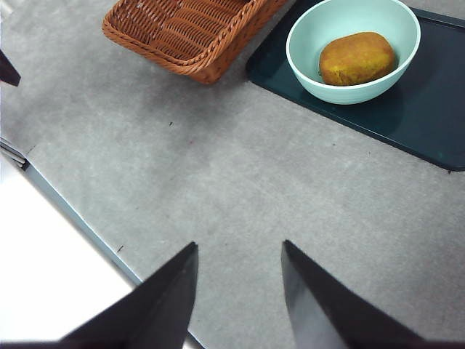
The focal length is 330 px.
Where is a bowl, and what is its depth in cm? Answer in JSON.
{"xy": [331, 19], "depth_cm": 35.4}
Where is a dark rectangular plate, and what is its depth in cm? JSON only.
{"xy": [417, 116], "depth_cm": 31.9}
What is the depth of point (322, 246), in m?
0.295
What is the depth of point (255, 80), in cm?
39.4
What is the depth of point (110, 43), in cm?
51.0
